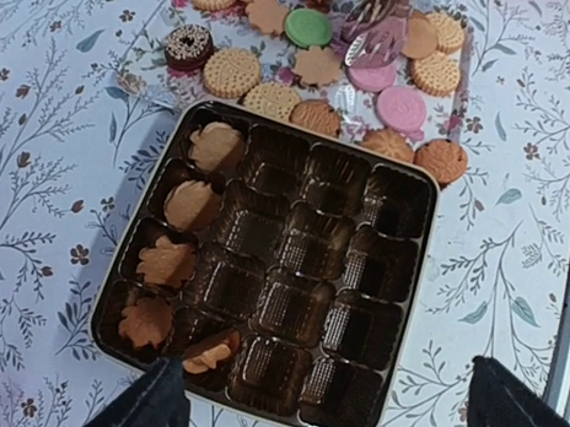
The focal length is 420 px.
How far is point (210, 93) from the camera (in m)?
0.34
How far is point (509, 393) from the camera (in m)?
0.07
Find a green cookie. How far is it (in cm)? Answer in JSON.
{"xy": [307, 28], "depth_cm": 35.9}
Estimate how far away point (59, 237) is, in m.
0.28
